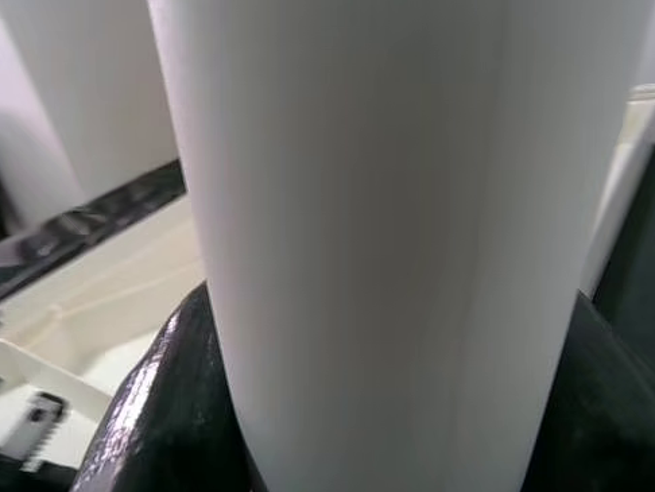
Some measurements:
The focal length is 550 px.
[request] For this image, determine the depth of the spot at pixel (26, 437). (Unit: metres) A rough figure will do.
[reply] 0.21 meters
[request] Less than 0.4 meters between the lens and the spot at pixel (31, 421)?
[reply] yes
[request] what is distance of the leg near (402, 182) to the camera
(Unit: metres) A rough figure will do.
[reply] 0.05 meters
